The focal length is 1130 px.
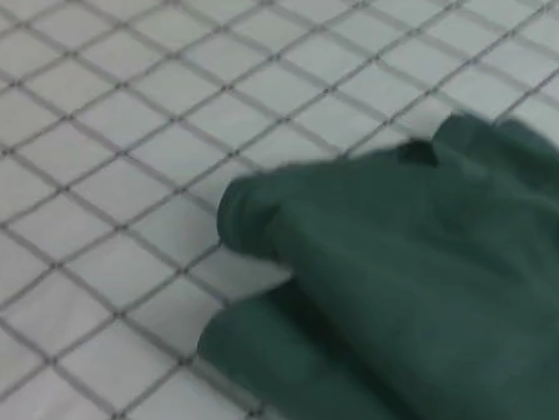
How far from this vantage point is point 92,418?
55.3cm

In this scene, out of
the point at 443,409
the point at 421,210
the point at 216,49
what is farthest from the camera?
the point at 216,49

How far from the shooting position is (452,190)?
571 millimetres

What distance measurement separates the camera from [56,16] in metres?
0.80

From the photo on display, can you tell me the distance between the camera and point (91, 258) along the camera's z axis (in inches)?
24.91

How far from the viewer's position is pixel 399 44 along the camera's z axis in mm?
743

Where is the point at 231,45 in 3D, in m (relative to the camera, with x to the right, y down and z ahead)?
(-0.030, -0.107, 0.759)

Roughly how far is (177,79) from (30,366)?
0.23m

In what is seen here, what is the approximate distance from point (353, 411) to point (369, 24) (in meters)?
0.34

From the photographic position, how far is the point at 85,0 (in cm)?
81.2

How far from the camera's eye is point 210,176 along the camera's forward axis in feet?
2.19

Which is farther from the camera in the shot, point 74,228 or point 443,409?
point 74,228

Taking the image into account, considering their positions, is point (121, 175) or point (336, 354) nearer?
point (336, 354)

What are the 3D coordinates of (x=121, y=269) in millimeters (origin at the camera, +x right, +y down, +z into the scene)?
(-82, 32, 623)

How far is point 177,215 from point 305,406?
0.562 feet

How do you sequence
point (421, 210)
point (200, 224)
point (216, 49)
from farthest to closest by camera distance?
1. point (216, 49)
2. point (200, 224)
3. point (421, 210)

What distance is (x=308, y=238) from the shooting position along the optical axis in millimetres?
531

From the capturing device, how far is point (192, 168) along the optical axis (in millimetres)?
675

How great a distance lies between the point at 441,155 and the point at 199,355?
163 mm

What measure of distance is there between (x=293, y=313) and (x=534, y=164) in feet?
0.55

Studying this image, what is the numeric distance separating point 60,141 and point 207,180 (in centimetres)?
9.8

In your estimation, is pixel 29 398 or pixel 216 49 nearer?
pixel 29 398

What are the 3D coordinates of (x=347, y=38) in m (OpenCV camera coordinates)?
(0.045, -0.114, 0.754)
